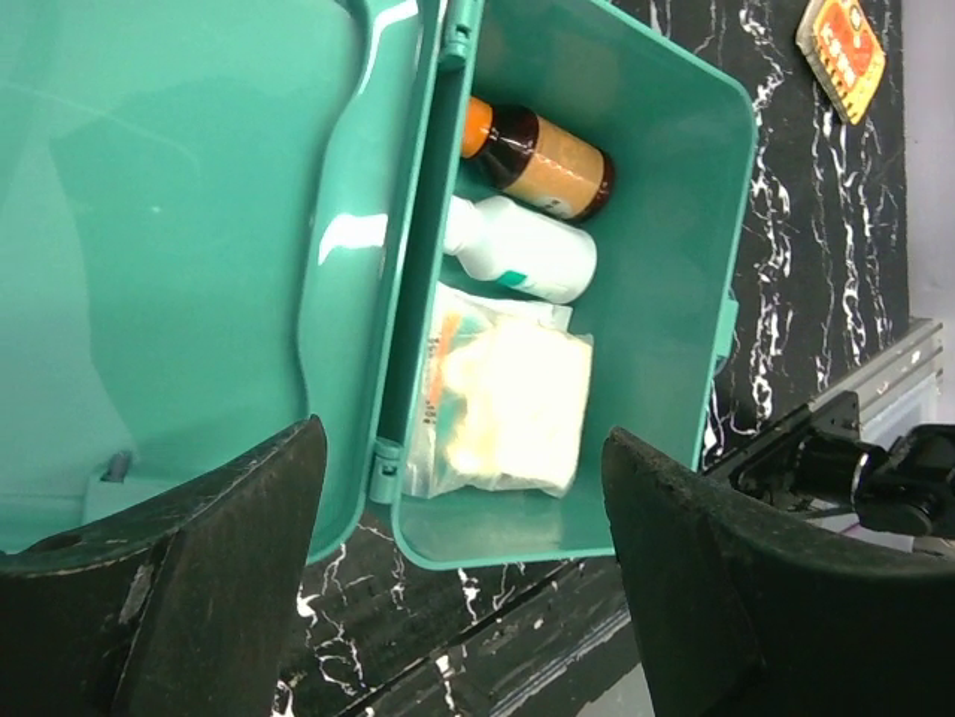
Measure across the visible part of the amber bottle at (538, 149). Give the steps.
True size: about 4.1 cm
Opposite edges: (515, 196), (551, 124)
Size in the image = sqrt((551 - 515)^2 + (196 - 124)^2) = 80 px
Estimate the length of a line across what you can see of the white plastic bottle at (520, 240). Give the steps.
True size: about 4.1 cm
Opposite edges: (507, 285), (530, 211)
Size in the image = sqrt((530 - 507)^2 + (285 - 211)^2) = 77 px
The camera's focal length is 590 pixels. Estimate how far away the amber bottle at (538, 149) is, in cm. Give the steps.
Distance = focal length * true size / size in the image = 590 * 4.1 / 80 = 30.2 cm
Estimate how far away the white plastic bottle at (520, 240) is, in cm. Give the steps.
Distance = focal length * true size / size in the image = 590 * 4.1 / 77 = 31.4 cm
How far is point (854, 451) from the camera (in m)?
0.502
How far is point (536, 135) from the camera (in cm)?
30.1
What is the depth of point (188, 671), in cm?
7.9
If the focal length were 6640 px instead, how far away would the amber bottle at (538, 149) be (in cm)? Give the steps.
Distance = focal length * true size / size in the image = 6640 * 4.1 / 80 = 340.3 cm
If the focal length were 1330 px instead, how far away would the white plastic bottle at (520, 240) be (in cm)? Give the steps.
Distance = focal length * true size / size in the image = 1330 * 4.1 / 77 = 70.8 cm
